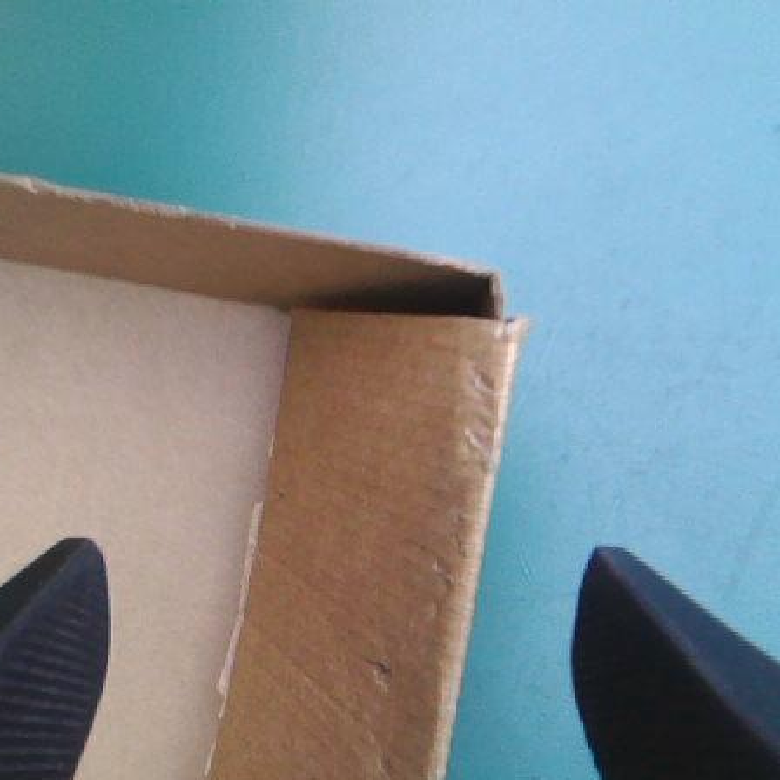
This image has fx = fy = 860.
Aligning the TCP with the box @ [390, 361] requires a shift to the right.
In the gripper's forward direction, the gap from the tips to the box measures 9.9 cm.
